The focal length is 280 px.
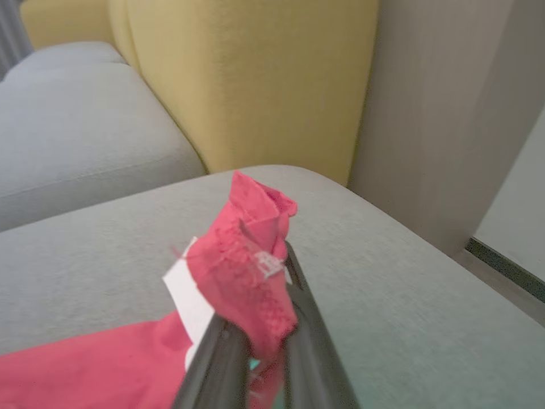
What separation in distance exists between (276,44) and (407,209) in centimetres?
39.0

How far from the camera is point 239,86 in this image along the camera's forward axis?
44.1 cm

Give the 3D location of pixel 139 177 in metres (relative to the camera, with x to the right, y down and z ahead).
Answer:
(-0.231, -0.046, 0.483)

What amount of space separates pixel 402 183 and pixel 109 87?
0.813 metres

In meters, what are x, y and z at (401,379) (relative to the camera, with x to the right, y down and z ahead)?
(0.075, 0.101, 0.155)

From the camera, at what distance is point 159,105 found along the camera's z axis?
2.371ft

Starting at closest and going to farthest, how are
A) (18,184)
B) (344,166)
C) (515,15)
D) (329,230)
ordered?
(329,230), (515,15), (18,184), (344,166)

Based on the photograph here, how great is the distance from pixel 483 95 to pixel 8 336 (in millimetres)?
590

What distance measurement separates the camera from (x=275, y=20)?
0.407 m

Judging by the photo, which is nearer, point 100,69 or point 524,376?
point 524,376

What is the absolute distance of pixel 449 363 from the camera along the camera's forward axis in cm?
16.2

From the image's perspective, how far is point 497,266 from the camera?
0.691 metres

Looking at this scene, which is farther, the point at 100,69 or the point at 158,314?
the point at 100,69

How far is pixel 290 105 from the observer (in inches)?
18.95

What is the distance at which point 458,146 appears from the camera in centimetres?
45.6

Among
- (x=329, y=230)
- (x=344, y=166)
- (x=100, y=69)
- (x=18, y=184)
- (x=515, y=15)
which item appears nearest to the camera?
(x=329, y=230)

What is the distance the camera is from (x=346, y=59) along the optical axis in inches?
19.10

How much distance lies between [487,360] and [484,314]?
0.126 ft

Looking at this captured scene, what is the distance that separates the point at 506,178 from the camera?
24.35 inches

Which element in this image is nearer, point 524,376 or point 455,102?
point 524,376

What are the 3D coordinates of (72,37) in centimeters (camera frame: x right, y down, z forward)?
(-148.9, -124.5, 209.1)

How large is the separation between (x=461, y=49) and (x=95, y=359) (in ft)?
1.788

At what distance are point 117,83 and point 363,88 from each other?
718 millimetres
